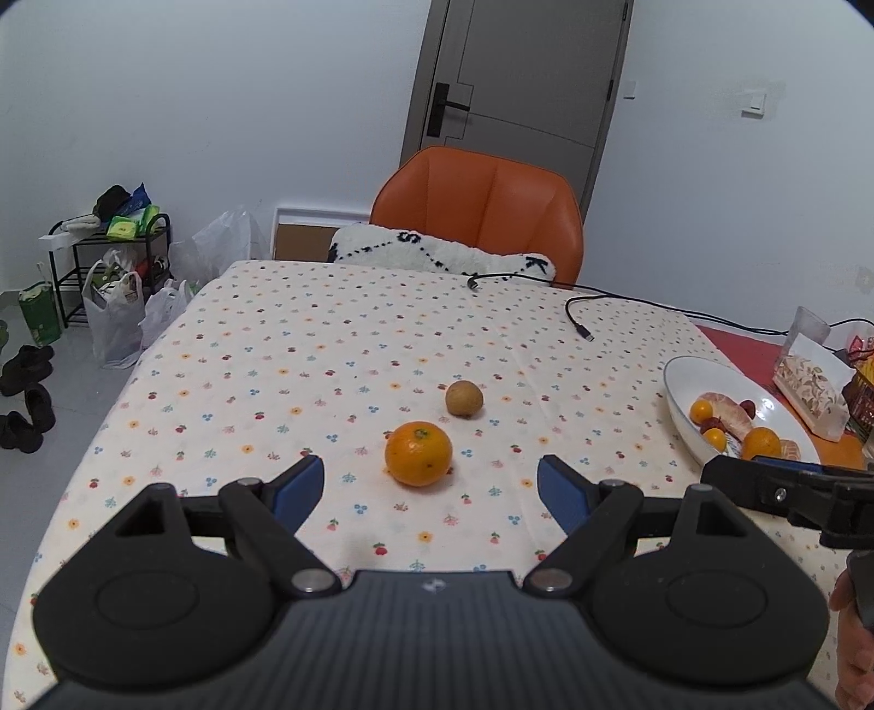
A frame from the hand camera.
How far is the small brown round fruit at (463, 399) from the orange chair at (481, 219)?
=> 28.6 inches.
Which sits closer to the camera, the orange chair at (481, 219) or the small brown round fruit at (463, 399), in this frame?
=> The small brown round fruit.
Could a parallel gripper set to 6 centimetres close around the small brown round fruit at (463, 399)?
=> Yes.
